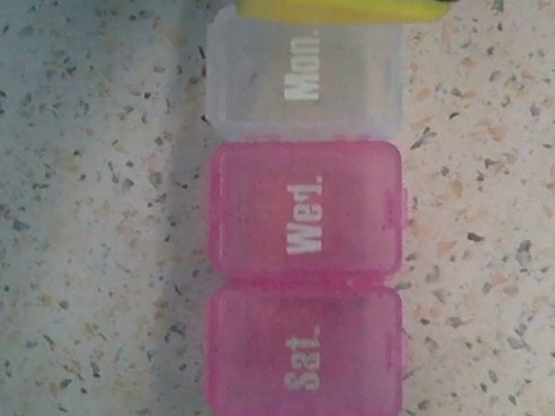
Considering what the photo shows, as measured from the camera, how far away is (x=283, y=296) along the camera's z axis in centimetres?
12.0

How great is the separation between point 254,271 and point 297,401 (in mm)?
28

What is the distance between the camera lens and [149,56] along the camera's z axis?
150 millimetres

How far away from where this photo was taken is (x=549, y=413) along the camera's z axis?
130 millimetres

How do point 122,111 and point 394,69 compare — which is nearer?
point 394,69

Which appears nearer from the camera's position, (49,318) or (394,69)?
(394,69)

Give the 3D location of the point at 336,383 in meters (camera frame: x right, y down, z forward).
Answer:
(0.012, 0.035, 0.117)

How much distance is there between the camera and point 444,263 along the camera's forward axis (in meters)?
0.136

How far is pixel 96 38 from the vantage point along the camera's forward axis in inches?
5.98

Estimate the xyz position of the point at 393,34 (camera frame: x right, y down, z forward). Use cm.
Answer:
(2.4, -3.6, 12.4)

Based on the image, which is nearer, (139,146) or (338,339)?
(338,339)

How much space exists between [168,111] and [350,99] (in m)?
0.049

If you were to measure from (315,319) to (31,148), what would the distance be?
8.4 centimetres

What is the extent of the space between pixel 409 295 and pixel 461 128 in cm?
4.1

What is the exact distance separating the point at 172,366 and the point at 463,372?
0.224ft

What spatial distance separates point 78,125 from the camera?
15.0 cm

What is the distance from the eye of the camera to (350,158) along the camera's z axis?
0.393 ft

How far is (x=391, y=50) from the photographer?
0.407 feet

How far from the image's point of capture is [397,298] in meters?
0.120

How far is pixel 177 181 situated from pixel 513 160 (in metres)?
0.080

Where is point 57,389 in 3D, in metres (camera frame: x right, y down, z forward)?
(-0.053, 0.044, 0.143)
